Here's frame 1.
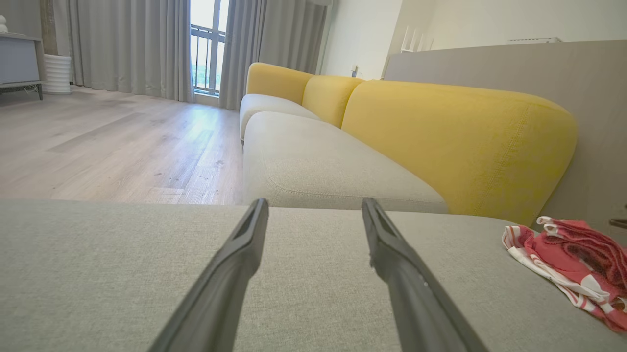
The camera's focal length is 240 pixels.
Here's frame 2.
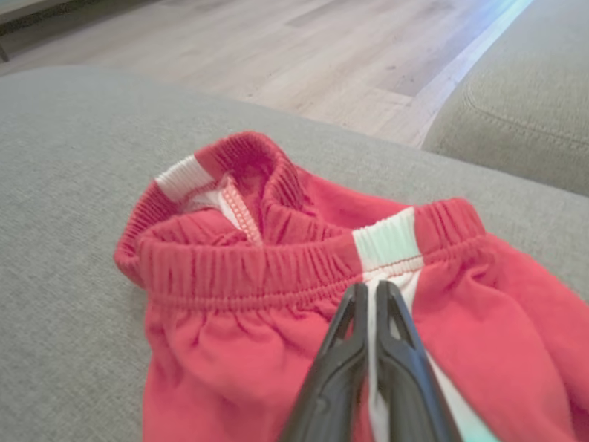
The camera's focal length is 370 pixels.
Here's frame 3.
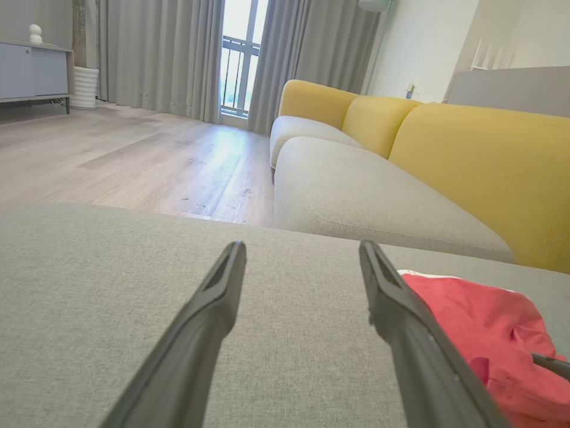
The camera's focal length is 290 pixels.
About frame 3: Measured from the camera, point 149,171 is 162.5 centimeters away.
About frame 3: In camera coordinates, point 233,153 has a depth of 240.5 centimeters.
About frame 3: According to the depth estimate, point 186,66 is 339.8 centimeters from the camera.
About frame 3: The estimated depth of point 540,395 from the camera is 15.5 centimeters.
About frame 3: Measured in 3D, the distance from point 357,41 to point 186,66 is 197.0 centimeters.
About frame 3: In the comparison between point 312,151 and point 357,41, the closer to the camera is point 312,151.
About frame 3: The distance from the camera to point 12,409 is 15.2 centimeters.
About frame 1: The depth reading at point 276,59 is 327.4 centimeters.
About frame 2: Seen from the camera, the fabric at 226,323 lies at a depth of 10.7 centimeters.
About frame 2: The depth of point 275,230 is 13.4 centimeters.
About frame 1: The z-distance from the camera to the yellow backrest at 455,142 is 76.3 centimeters.
